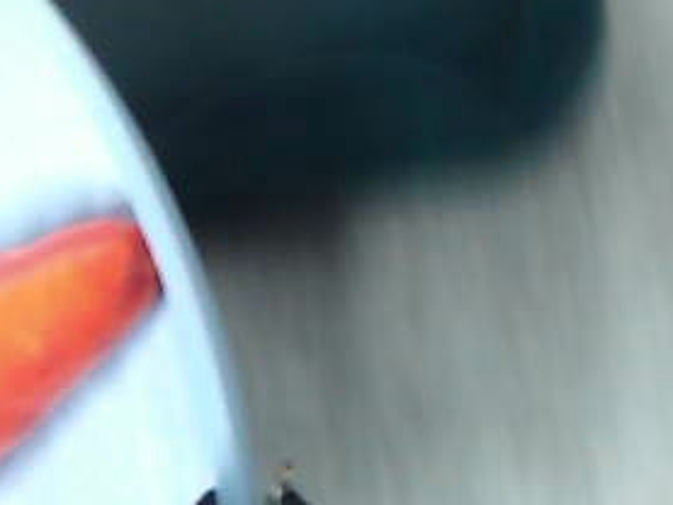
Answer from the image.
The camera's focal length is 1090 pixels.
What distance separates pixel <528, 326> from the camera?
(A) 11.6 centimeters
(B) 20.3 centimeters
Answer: (B)
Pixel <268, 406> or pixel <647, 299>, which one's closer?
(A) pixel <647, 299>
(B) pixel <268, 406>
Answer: (A)
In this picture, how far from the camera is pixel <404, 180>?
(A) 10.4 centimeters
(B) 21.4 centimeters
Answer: (B)
